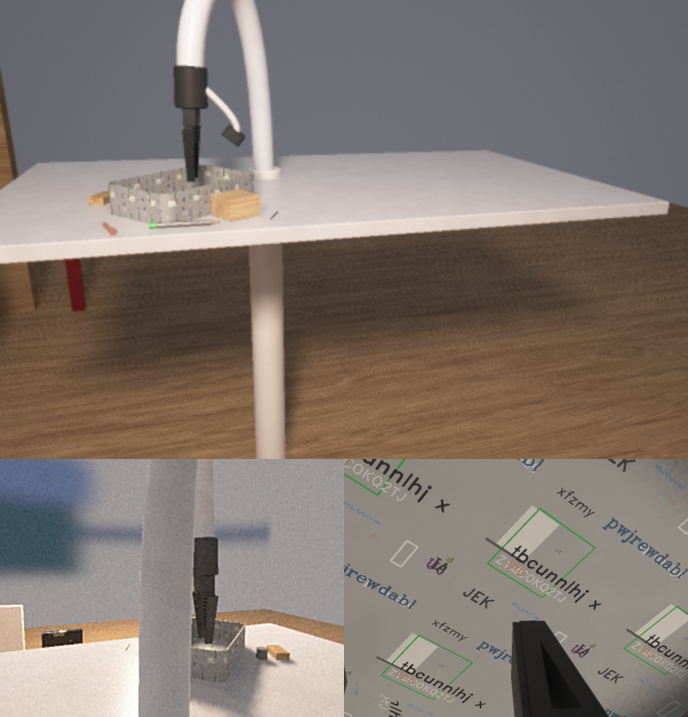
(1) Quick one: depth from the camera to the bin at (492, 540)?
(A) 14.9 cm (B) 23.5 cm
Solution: A
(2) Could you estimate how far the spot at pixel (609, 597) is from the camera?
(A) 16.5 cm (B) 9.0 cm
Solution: A
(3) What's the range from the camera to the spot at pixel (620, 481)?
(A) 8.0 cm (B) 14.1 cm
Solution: B
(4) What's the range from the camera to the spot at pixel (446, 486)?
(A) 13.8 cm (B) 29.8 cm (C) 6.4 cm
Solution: A
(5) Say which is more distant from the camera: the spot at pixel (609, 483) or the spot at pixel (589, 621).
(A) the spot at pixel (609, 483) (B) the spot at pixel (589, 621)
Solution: B
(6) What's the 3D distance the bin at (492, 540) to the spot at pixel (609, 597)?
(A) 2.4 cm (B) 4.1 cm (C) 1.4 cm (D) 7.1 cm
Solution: B
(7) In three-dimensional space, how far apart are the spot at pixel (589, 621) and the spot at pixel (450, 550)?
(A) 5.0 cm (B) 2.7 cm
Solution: A
